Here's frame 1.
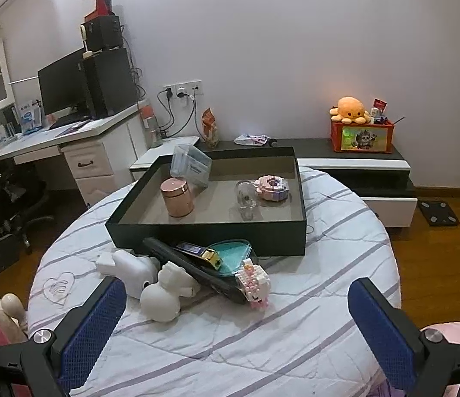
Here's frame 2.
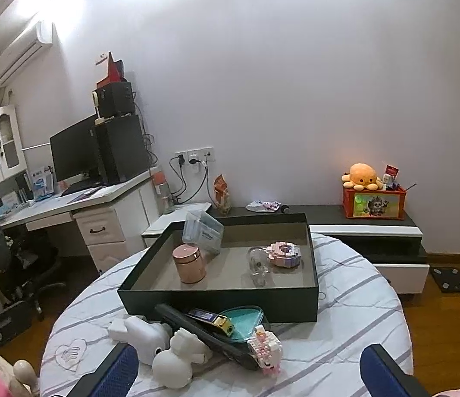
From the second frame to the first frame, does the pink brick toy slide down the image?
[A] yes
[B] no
[B]
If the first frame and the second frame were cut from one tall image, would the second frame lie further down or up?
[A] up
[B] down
[A]
